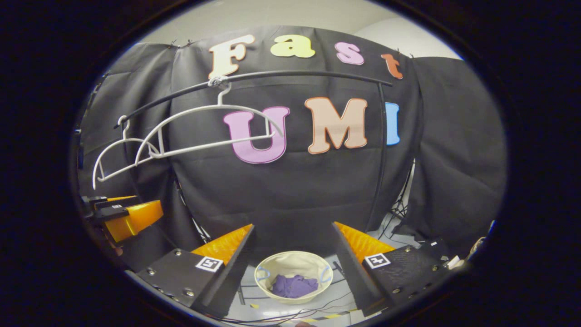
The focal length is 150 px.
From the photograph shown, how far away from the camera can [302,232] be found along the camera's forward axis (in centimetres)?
82.7

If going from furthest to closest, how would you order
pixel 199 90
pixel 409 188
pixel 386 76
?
pixel 409 188 > pixel 386 76 > pixel 199 90

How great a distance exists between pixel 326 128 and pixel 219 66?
668 mm

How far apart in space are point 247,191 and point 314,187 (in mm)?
352

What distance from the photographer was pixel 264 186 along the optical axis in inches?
28.31

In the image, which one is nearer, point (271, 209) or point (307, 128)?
point (307, 128)

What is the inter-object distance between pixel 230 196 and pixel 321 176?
485 mm

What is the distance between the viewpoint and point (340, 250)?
107 millimetres

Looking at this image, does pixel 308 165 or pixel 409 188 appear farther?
pixel 409 188

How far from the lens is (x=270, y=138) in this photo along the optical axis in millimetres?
656

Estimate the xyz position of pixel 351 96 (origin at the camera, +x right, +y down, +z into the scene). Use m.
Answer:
(0.299, -0.401, 0.605)

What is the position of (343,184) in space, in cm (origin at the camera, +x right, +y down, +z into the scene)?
(28.4, 10.9, 75.8)

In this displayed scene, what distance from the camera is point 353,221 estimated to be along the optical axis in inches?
33.85

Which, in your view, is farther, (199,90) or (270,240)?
(270,240)

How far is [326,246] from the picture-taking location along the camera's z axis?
3.010 feet

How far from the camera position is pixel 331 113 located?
0.610 metres

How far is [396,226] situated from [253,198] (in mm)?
1466

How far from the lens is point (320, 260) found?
607mm

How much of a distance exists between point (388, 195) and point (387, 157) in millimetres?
347

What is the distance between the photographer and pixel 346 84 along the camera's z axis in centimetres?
58.8

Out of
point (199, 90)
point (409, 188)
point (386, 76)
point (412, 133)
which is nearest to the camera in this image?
point (199, 90)

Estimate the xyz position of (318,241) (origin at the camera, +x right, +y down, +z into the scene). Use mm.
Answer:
(191, 591, 879)

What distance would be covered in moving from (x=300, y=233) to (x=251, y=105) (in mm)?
861
